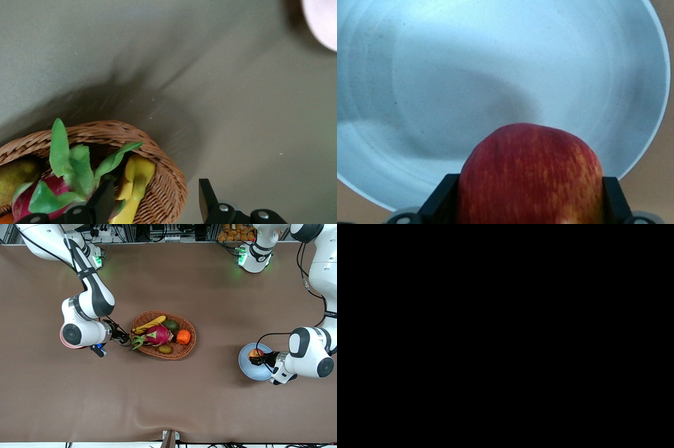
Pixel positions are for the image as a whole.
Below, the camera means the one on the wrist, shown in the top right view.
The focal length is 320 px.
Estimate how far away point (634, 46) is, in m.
0.177
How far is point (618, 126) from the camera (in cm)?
20.8
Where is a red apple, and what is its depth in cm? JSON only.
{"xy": [530, 196], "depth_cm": 11.8}
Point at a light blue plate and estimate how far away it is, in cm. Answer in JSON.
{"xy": [449, 43], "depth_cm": 17.4}
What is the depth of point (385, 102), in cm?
18.6
